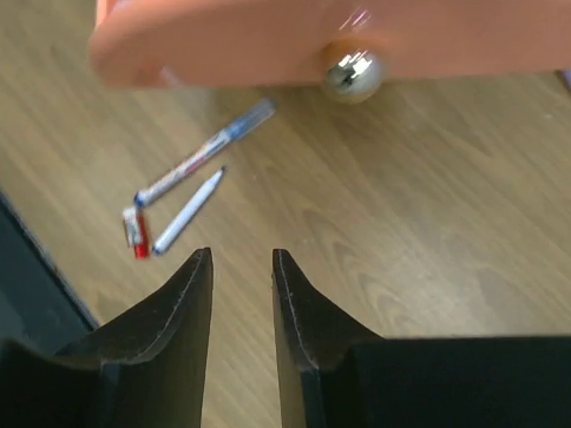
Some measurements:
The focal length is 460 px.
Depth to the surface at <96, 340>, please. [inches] 3.1 inches
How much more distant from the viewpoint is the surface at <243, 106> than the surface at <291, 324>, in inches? 11.3 inches
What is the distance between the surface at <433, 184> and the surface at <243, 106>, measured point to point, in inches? 6.4 inches
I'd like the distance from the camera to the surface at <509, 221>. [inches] 14.0 inches
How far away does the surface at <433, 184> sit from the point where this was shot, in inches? 14.2 inches
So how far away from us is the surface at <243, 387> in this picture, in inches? 14.1 inches
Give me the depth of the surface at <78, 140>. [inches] 14.9 inches
